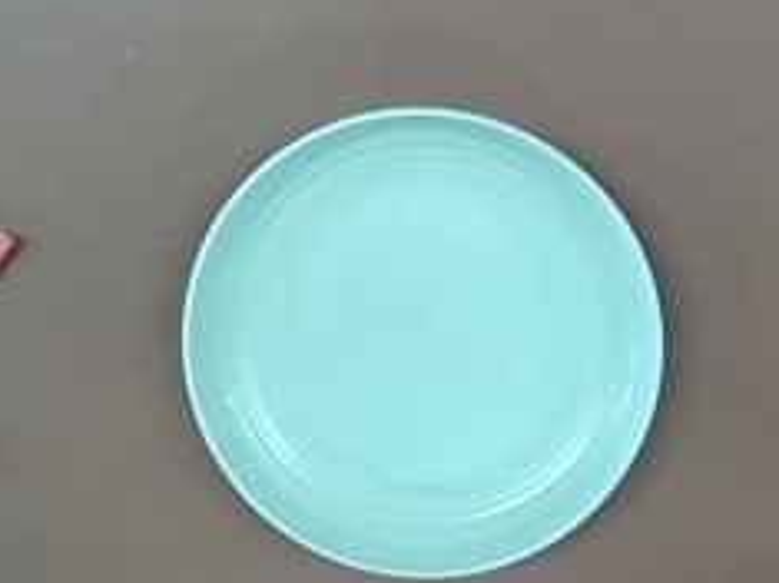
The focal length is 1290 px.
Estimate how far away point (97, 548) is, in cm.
57.9
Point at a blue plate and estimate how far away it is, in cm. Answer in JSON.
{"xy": [425, 319], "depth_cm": 54.7}
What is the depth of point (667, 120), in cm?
53.4
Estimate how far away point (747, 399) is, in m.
0.56
